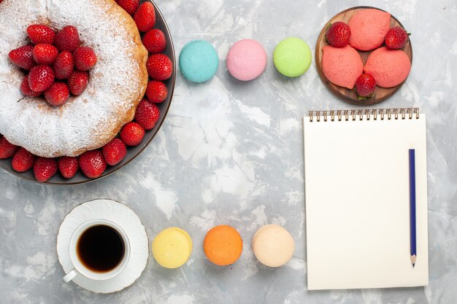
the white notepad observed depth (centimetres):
109.6
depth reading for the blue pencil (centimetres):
109.0
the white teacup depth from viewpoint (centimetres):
103.2
